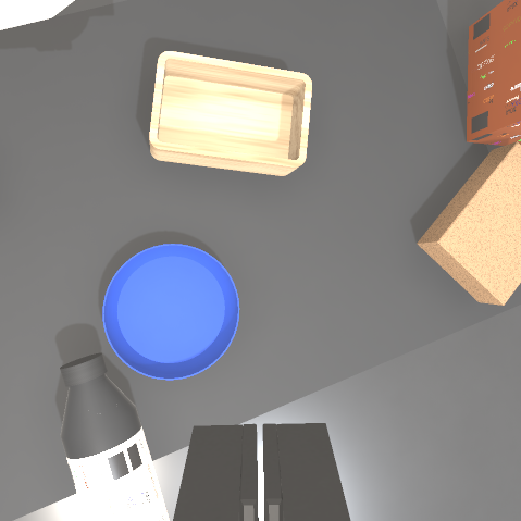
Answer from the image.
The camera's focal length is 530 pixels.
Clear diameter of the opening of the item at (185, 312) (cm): 10.0
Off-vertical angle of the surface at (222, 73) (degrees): 0
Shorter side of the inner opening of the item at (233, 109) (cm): 6.3
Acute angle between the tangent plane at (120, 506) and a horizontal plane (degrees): 5
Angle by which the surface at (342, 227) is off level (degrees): 0
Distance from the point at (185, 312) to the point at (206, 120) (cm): 15.6
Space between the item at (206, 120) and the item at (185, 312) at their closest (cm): 6.6
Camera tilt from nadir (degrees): 11
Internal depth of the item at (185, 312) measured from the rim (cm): 1.7
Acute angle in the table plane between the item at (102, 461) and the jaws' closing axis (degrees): 74
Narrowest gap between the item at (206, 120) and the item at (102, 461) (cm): 15.2
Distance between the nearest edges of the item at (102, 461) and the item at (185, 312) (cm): 0.8
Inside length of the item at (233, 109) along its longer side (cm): 10.7
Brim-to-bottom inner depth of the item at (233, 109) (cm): 3.8
